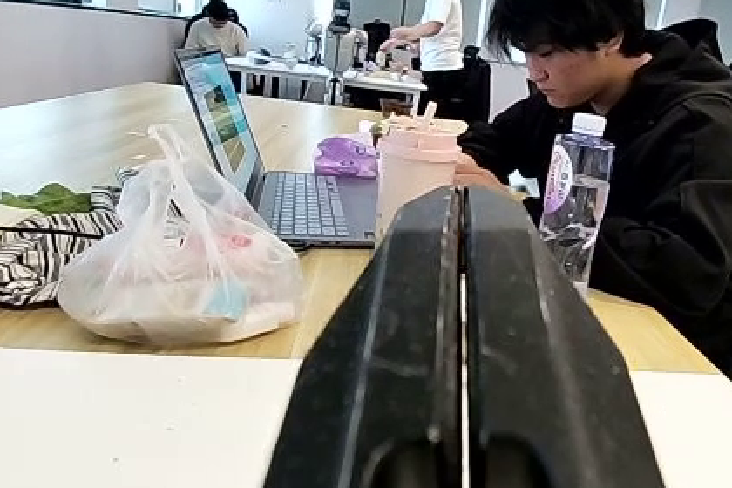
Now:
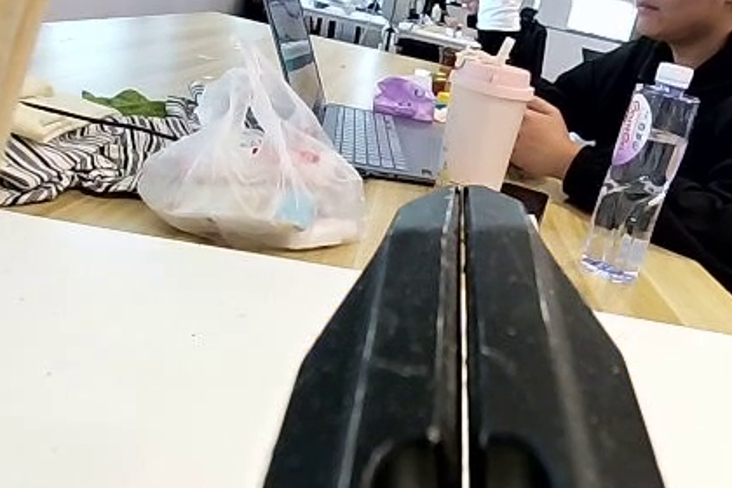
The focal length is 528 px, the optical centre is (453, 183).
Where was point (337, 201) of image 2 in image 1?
[271, 284]
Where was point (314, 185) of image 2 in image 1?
[245, 272]
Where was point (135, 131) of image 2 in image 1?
[55, 234]
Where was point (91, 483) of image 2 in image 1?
out of view
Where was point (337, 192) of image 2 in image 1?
[270, 275]
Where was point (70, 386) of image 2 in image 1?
out of view
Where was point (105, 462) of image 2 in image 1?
out of view
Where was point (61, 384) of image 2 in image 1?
out of view
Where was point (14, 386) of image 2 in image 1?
out of view
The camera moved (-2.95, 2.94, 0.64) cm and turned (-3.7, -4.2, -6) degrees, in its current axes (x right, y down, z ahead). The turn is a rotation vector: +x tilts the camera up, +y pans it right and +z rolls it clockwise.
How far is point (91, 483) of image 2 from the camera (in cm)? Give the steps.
Match in image 1: out of view, so can't triangulate
Depth by eye ≈ 23.5 cm
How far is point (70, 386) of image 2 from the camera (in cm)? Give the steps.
Match in image 1: out of view, so can't triangulate
Depth by eye ≈ 28.2 cm
